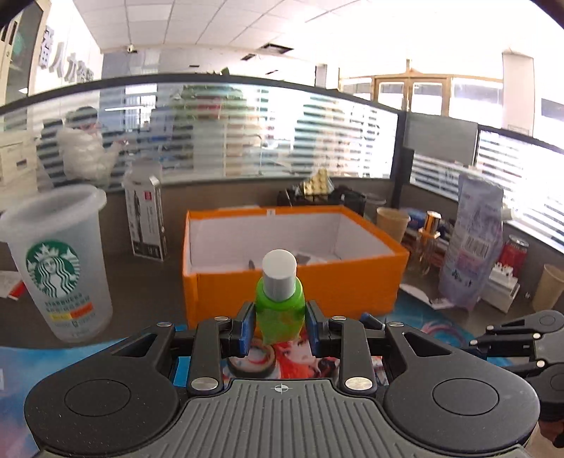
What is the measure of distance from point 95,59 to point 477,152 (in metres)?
4.725

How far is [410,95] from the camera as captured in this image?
3.655 metres

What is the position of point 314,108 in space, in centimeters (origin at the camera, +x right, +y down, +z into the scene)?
(7.1, -31.0, 54.3)

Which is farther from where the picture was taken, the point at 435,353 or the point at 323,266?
the point at 323,266

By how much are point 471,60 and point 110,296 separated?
4.673 metres

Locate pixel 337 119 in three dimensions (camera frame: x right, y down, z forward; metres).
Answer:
(0.132, -0.302, 0.583)

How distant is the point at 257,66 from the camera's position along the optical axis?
15.194ft

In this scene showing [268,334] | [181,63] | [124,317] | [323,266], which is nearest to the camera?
[268,334]

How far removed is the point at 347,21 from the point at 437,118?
10.733ft

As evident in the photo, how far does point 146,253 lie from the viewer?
1.495ft

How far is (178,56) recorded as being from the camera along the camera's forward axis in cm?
365.4

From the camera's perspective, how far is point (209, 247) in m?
0.442

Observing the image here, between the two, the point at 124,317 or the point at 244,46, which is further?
the point at 244,46

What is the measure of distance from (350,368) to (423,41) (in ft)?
14.174

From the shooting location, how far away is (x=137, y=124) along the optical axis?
396 millimetres

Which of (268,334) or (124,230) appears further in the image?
(124,230)

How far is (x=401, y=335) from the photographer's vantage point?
83mm

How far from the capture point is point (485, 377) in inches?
1.90

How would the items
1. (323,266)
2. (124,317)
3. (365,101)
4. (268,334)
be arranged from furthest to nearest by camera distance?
(365,101) → (124,317) → (323,266) → (268,334)

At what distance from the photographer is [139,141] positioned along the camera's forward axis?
1.352 ft

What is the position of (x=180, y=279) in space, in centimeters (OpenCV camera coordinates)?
(-17.1, 6.1, 41.3)

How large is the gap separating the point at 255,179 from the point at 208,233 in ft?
0.598

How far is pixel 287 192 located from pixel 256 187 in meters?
0.069
